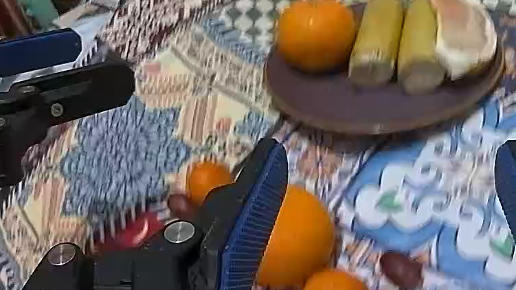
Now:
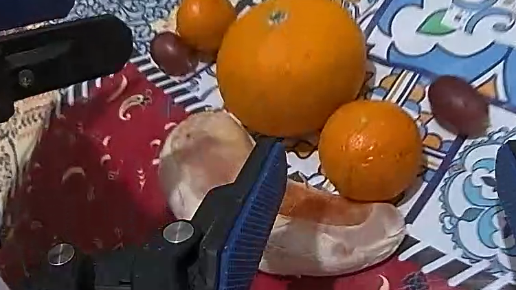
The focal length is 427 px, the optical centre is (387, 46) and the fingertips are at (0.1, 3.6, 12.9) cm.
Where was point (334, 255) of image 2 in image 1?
out of view
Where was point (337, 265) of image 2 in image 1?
out of view
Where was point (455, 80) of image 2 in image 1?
[399, 254]
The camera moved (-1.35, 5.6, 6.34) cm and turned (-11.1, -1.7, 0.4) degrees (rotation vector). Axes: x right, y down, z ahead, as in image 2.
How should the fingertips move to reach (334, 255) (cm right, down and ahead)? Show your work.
Match in image 1: out of view, so can't triangulate
Depth: about 12.2 cm
Right of the camera: about -1.7 cm
Down from the camera: about 6.6 cm
From the fingertips = (right, down, depth) - fingertips = (-1.7, 6.6, 12.2) - (0.1, 3.6, 12.9) = (-1.8, 3.0, -0.7) cm
Would closing now pinch that exact spot? no
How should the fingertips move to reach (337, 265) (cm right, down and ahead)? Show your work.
Match in image 1: out of view, so can't triangulate
Depth: about 12.3 cm
Right of the camera: about -1.6 cm
Down from the camera: about 7.0 cm
From the fingertips = (right, down, depth) - fingertips = (-1.6, 7.0, 12.3) - (0.1, 3.6, 12.9) = (-1.7, 3.4, -0.6) cm
Would closing now pinch that exact spot? no
